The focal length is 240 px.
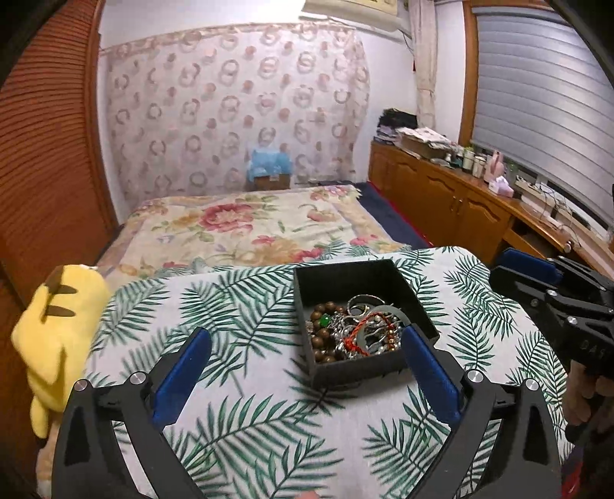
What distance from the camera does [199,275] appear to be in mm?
336

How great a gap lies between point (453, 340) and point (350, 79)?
218.4cm

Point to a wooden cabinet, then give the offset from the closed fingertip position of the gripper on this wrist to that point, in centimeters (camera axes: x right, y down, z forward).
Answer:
[464,204], offset (97.9, -39.1, 107.0)

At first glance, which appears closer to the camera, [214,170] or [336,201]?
[336,201]

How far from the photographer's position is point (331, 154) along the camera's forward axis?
1995 mm

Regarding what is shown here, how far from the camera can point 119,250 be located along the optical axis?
76.3 centimetres

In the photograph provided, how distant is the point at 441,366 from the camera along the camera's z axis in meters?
0.07

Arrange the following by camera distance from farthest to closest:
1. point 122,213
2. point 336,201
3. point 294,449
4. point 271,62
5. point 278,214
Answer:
point 122,213
point 271,62
point 336,201
point 278,214
point 294,449

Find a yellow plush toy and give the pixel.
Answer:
(57, 330)

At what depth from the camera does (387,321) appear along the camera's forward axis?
0.821ft

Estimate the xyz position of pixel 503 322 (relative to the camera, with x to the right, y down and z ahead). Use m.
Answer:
(0.314, 0.097, 0.271)

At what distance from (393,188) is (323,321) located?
1928 millimetres

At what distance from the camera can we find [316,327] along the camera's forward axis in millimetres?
257

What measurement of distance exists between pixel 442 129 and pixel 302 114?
4.095ft

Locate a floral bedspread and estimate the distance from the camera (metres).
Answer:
(245, 227), 1.032 metres

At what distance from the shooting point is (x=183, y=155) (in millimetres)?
1650

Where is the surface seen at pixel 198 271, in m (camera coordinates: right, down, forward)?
(-0.333, 0.033, 0.676)

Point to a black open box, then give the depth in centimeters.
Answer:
(406,288), 25.8 centimeters

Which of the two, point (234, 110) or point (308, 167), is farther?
point (308, 167)

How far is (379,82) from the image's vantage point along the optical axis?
166.6 centimetres

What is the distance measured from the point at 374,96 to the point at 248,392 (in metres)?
2.38
